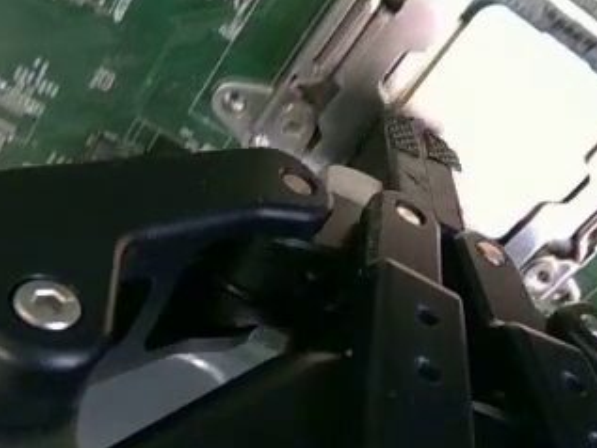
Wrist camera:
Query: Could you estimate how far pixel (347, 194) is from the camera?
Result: 4.9 inches
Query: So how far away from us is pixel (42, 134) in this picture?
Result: 6.6 inches
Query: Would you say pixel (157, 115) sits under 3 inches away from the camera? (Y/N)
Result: N
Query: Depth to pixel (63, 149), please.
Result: 6.7 inches
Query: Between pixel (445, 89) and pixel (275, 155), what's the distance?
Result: 1.9 inches
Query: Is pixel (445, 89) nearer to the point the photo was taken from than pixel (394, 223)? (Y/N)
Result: N
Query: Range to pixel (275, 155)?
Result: 4.6 inches
